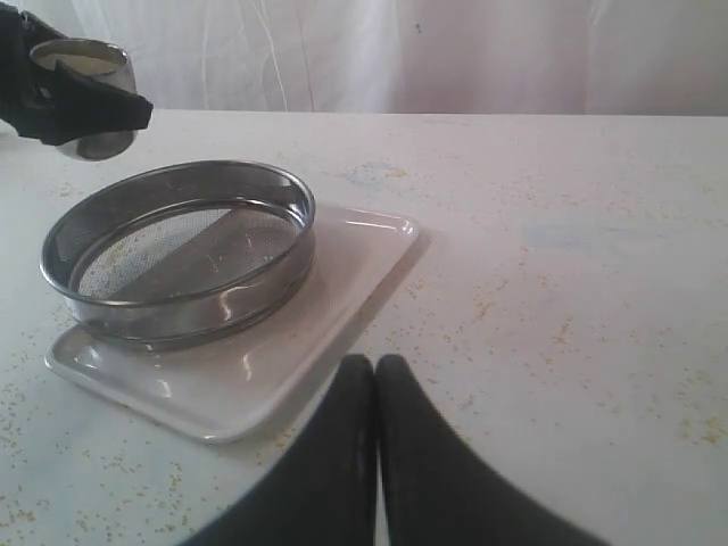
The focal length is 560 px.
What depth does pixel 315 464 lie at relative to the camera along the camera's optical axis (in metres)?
0.077

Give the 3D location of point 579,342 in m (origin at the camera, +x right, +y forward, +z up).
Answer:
(0.137, 0.356, -0.059)

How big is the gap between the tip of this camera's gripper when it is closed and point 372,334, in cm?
26.6

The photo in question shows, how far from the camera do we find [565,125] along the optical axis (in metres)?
0.641

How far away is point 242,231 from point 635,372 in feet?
1.100

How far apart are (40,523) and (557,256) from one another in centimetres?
37.5

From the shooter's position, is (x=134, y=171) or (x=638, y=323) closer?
(x=638, y=323)

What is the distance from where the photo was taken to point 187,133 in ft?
2.525

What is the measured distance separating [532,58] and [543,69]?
0.063 feet

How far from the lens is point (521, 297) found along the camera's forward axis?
40.0 centimetres

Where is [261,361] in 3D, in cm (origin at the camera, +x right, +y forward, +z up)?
(-6.7, 37.3, -7.4)

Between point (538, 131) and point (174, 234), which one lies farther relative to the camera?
point (538, 131)

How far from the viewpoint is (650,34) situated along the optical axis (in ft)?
2.065

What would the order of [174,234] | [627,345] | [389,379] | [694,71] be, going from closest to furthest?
1. [389,379]
2. [627,345]
3. [174,234]
4. [694,71]

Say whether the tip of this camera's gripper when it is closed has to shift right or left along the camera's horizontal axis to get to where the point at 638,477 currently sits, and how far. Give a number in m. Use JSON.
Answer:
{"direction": "right", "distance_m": 0.133}

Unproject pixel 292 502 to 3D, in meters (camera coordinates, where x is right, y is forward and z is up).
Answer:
(-0.008, 0.068, -0.030)

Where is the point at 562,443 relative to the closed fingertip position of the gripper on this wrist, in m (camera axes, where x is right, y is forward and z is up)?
(0.104, 0.177, -0.068)

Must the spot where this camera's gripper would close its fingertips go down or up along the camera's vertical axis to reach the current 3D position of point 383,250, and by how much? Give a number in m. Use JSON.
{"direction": "up", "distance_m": 0.033}

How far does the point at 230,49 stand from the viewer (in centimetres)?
86.7

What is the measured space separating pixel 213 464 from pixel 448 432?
26.3 centimetres

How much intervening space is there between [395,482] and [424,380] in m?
0.278

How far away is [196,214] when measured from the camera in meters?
0.549

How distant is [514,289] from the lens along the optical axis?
40.8 cm

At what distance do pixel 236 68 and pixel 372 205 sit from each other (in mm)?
470

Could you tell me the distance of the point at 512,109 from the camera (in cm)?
73.9

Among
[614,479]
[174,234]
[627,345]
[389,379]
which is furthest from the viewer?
[174,234]
